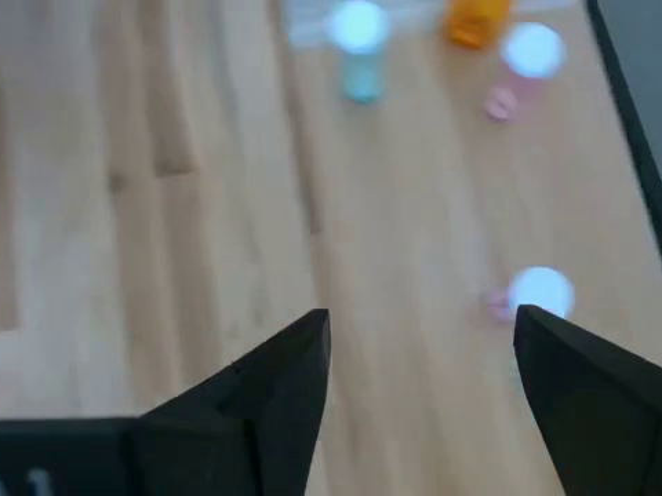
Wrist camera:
If I poke the orange bottle seen at (466, 32) on its left side, will it slide toward the centre of the photo?
Answer:
no
Suppose two grippers wait at opposite side edges of the image. Which one, left or right, has the shorter reach to the orange bottle seen at (466, 32)?
Answer:
right
